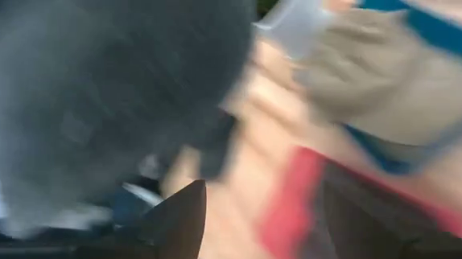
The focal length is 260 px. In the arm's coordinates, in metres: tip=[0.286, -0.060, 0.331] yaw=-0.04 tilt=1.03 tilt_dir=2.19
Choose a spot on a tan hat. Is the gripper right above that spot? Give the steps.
Tan hat: at (391, 87)
Going straight down, the gripper lands at: (440, 232)
Error right in the picture ≈ 0.005 m, after correcting for the viewing angle (in raw pixels, the point is left of the landing spot)
Error up in the picture ≈ 0.172 m
Picture right, in the arm's axes = (cos(yaw), sin(yaw)) = (cos(-0.04), sin(-0.04)) = (0.999, -0.040)
Picture up, in the arm's axes = (-sin(yaw), cos(yaw)) = (0.040, 0.999)
Move = error right × picture right + error up × picture up = 0.005 × (0.999, -0.040) + 0.172 × (0.040, 0.999) = (0.012, 0.172) m
New position = tip + move = (0.286, -0.060) + (0.012, 0.172) = (0.298, 0.112) m
Distance to move = √(0.012² + 0.172²) = 0.172 m
Lined up (within 0.02 m)? 0.172 ≥ 0.02, so no
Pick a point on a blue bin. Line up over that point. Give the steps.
Blue bin: at (443, 33)
Going straight down, the gripper lands at: (440, 232)
Error right in the picture ≈ 0.070 m
Error up in the picture ≈ 0.244 m
Picture right, in the arm's axes = (cos(yaw), sin(yaw)) = (cos(-0.04), sin(-0.04)) = (0.999, -0.040)
Picture up, in the arm's axes = (-sin(yaw), cos(yaw)) = (0.040, 0.999)
Move = error right × picture right + error up × picture up = 0.070 × (0.999, -0.040) + 0.244 × (0.040, 0.999) = (0.080, 0.241) m
New position = tip + move = (0.286, -0.060) + (0.080, 0.241) = (0.366, 0.181) m
Distance to move = √(0.080² + 0.241²) = 0.254 m
Already lined up (within 0.02 m)? 0.254 ≥ 0.02, so no
